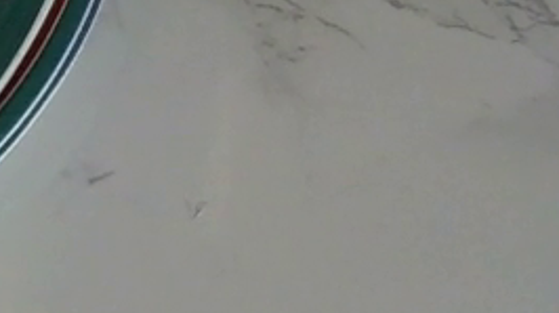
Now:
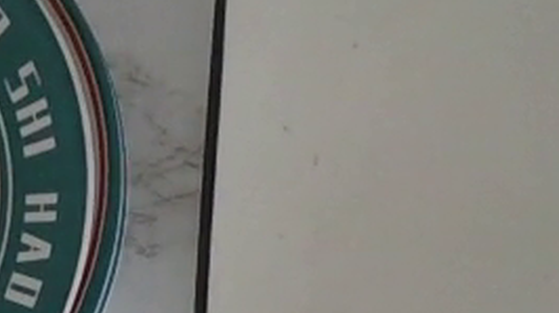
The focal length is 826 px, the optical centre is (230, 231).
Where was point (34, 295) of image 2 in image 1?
out of view
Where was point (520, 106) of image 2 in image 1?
out of view
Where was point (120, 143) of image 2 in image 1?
out of view
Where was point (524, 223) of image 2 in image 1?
out of view
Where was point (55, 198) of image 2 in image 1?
out of view
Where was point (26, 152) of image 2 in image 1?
out of view
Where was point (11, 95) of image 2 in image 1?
out of view
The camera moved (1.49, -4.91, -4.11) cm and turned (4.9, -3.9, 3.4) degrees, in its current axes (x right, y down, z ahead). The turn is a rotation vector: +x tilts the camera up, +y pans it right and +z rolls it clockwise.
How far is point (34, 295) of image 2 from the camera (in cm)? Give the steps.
Match in image 1: out of view, so can't triangulate
Depth ≈ 20.9 cm
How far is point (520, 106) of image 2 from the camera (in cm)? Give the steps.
Match in image 1: out of view, so can't triangulate
Depth ≈ 25.4 cm
